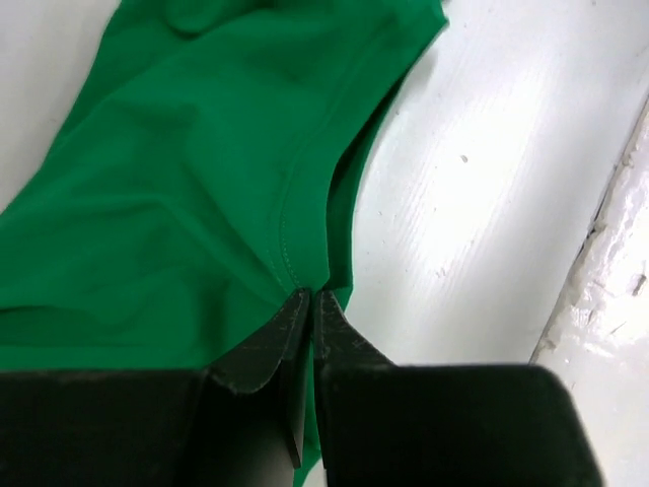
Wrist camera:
the surface at (142,64)–the t-shirt at (183,183) distance: 0.08 m.
the surface at (334,147) depth: 0.24 m.
estimated 3D distance, the surface at (430,59) to the surface at (161,219): 0.21 m.
the t-shirt at (183,183) distance from lens: 0.24 m.
line length the surface at (480,268) to the surface at (4,260): 0.31 m.
camera proximity the surface at (430,59) vs the surface at (220,198): The surface at (220,198).
the surface at (4,260) depth estimate: 0.22 m.
